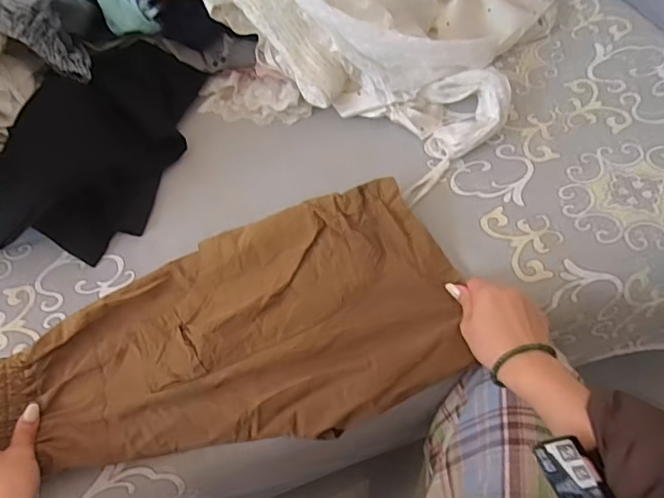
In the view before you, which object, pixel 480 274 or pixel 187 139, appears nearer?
pixel 480 274

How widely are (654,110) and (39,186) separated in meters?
0.790

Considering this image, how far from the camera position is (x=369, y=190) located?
62.9 centimetres

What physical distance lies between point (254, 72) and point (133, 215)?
0.293 m

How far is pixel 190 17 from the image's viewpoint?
0.723 meters

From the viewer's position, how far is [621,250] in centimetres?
62.7

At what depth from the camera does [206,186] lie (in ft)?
2.273

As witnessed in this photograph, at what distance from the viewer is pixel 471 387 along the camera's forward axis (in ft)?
1.927

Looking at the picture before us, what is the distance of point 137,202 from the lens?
63.6 cm

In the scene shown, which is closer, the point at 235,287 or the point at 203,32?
the point at 235,287

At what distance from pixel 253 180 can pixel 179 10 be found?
26.8cm

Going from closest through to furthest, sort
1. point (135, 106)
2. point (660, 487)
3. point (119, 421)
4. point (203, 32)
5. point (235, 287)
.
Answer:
point (660, 487) < point (119, 421) < point (235, 287) < point (135, 106) < point (203, 32)

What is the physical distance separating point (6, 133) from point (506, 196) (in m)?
0.623

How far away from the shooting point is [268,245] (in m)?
0.592

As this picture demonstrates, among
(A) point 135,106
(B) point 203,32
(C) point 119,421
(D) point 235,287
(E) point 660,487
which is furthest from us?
(B) point 203,32

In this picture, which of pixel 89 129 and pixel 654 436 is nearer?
pixel 654 436

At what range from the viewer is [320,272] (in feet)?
1.922

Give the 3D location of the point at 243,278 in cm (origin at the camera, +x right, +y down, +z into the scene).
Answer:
(-10.3, 3.4, 57.9)

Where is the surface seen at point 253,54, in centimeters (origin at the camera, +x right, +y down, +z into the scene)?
(-11.9, -29.2, 75.9)

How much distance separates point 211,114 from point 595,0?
617 mm

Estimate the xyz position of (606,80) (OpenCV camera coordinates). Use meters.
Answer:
(0.379, -0.235, 0.763)

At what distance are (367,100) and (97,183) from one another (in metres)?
0.376

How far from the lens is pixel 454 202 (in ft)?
2.185
